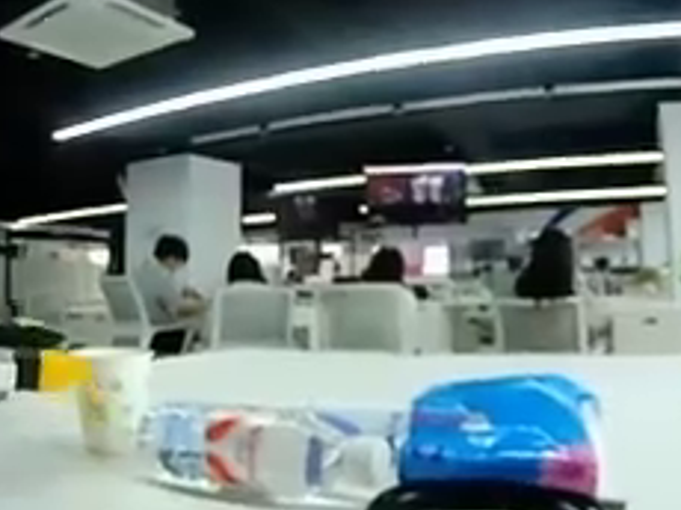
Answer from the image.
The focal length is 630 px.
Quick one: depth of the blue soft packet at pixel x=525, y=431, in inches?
15.1 in
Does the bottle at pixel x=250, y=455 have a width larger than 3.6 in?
Nope
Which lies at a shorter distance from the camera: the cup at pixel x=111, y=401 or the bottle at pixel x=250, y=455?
The bottle
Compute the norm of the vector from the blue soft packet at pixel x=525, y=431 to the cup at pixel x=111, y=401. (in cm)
32.6 cm
